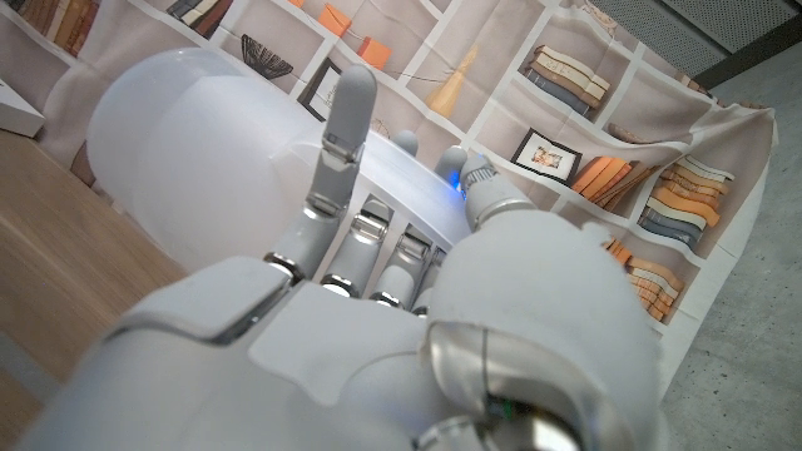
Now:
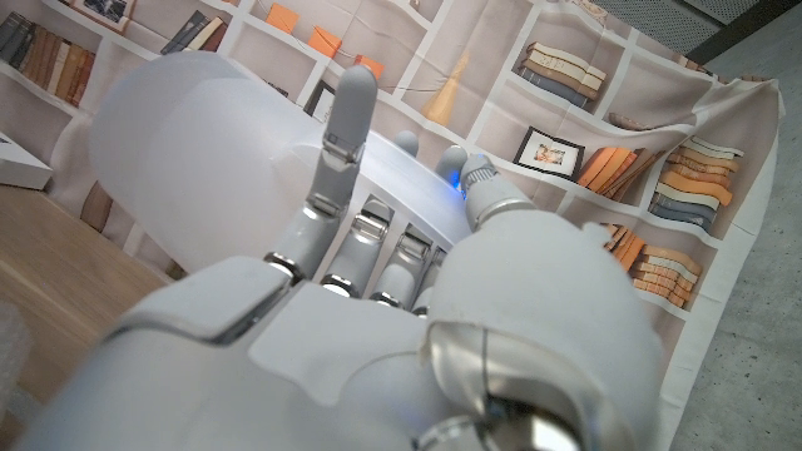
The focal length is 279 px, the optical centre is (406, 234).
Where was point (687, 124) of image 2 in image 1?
[683, 142]
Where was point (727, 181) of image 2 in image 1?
[716, 202]
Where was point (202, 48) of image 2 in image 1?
[210, 11]
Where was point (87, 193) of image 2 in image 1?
[77, 147]
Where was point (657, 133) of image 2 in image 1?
[653, 148]
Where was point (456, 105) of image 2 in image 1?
[460, 99]
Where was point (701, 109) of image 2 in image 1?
[698, 130]
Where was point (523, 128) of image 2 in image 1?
[523, 129]
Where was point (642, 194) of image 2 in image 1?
[633, 207]
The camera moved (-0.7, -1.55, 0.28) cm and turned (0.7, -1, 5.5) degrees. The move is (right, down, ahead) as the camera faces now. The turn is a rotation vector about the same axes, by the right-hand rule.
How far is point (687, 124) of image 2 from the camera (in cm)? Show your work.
Same point in image 1: (683, 142)
Lens distortion: small, but non-square pixels can throw off triangulation
Depth by eye: about 51.1 cm
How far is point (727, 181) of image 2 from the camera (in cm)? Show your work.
Same point in image 1: (716, 202)
Lens distortion: small
Without the rotation = (716, 202) rotated by (-0.7, 1, -5.5) degrees = (722, 175)
Shift in y = 175 - 181 = -6 px, too small to triangulate
Depth by eye: about 53.3 cm
